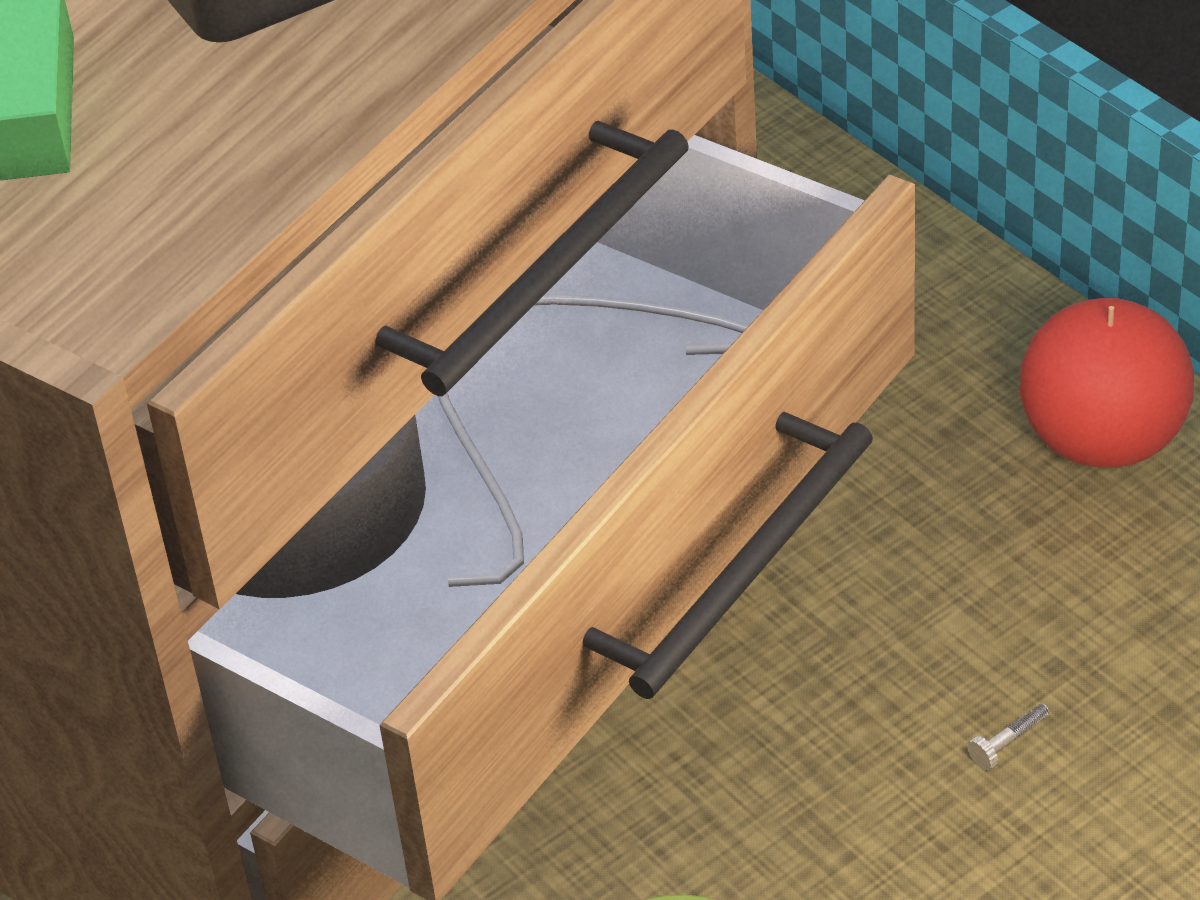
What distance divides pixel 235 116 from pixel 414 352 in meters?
0.103

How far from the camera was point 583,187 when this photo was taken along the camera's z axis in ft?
3.828

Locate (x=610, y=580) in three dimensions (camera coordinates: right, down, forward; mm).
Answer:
(4, 47, 1128)

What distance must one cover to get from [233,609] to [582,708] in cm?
15.6

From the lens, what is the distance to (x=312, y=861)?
118.6 centimetres

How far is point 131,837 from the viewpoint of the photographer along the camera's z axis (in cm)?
117.4

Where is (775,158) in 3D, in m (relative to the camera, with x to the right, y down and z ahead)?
(0.090, -0.149, 1.587)

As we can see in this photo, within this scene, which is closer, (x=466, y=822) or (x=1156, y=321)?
(x=466, y=822)

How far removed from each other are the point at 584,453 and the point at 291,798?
212 millimetres

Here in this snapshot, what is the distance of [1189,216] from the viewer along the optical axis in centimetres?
143.2

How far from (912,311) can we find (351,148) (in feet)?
0.999

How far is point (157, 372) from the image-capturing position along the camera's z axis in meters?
1.002

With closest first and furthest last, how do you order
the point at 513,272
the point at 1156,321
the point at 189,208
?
the point at 189,208 → the point at 513,272 → the point at 1156,321

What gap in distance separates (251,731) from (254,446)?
0.124 meters

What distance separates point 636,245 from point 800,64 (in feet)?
1.096

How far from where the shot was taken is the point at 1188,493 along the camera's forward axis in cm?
140.2

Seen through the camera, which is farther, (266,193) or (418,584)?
(418,584)

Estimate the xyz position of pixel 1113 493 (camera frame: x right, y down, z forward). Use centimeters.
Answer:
(23.3, 2.0, 140.5)

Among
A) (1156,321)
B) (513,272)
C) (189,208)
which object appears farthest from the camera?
(1156,321)

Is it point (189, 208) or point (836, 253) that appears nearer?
point (189, 208)

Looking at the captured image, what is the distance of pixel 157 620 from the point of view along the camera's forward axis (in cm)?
105.5

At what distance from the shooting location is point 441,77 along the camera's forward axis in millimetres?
1084

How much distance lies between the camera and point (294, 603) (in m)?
1.215
